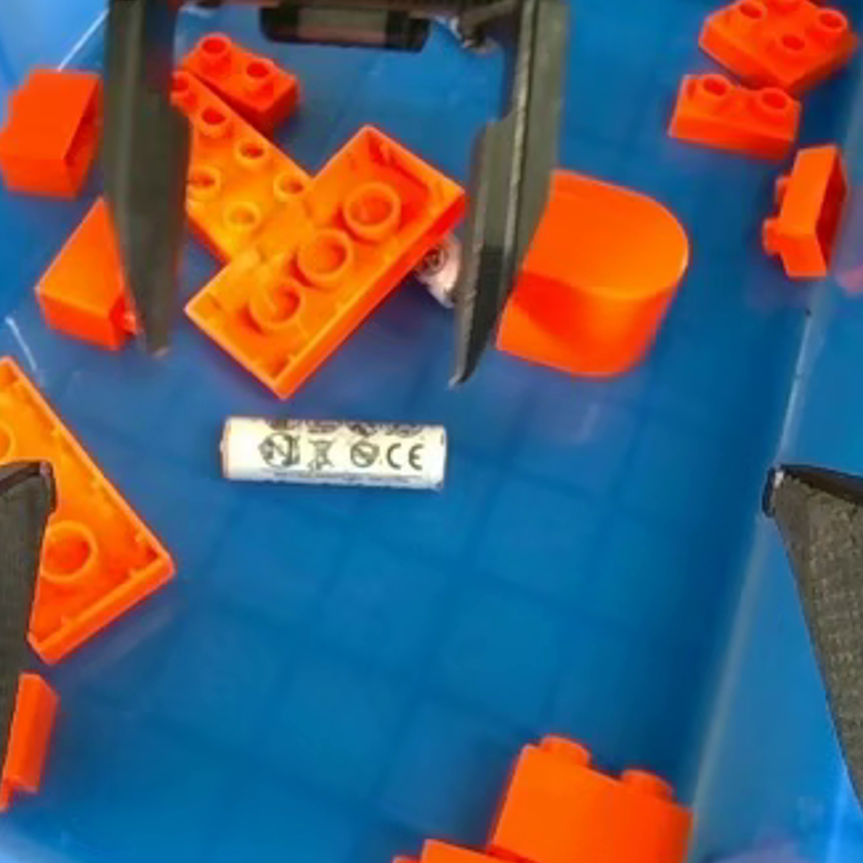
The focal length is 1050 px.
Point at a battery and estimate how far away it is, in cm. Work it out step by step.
Position in the image: (301, 452)
Edge pixels: (221, 448), (444, 457)
Span in pixels = √((444 − 221)² + (457 − 448)²) = 223 px
True span ≈ 4.6 cm
Depth = focal length × true span ÷ span in pixels = 1050 × 4.6 ÷ 223 = 21.7 cm
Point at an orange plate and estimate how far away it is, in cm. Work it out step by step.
Position in the image: (325, 261)
Edge pixels: (235, 354), (419, 162)
Span in pixels = √((419 − 235)² + (354 − 162)²) = 266 px
True span ≈ 6.0 cm
Depth = focal length × true span ÷ span in pixels = 1050 × 6.0 ÷ 266 = 23.7 cm
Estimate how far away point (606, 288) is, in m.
0.214
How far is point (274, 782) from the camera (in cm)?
19.2
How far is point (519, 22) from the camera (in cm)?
19.6
